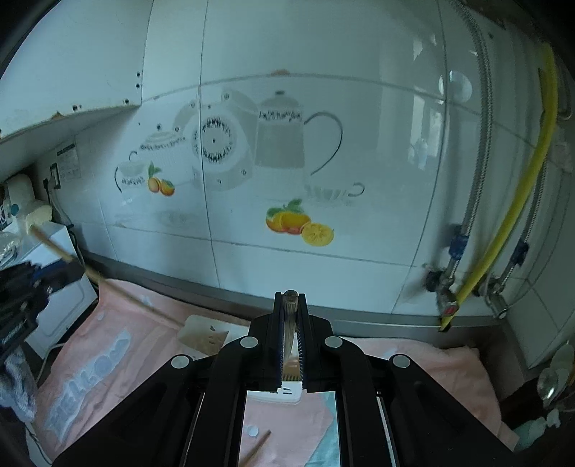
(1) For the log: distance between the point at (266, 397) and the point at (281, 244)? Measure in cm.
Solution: 25.9 centimeters
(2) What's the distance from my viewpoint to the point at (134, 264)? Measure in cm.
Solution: 45.4 centimeters
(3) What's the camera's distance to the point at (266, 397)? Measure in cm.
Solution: 30.6 centimeters
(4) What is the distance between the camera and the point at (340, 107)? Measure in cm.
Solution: 22.3 centimeters
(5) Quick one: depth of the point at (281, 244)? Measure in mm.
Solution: 337 millimeters
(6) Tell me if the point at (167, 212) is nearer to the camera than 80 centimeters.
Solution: yes
